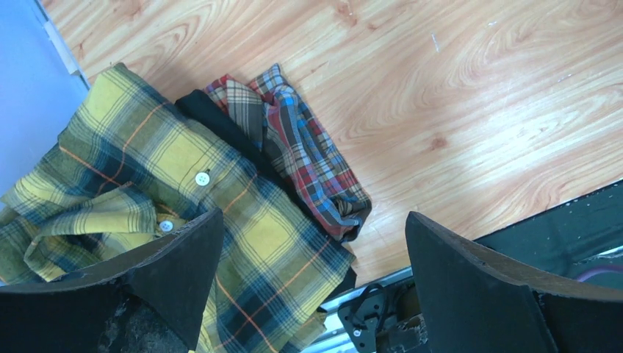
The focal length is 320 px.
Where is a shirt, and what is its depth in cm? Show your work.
Pixel: (264, 106)
Opposite edges: (248, 85), (365, 219)
Apparent size = sqrt((365 - 248)^2 + (219 - 85)^2) = 178 px
Actual size: about 19.4 cm
Distance from the camera = focal length * actual size / apparent size = 320 * 19.4 / 178 = 34.9 cm
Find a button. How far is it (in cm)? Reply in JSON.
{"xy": [202, 178], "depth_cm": 29.7}
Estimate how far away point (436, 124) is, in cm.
33.8
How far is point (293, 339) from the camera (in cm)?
34.9
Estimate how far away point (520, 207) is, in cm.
33.7
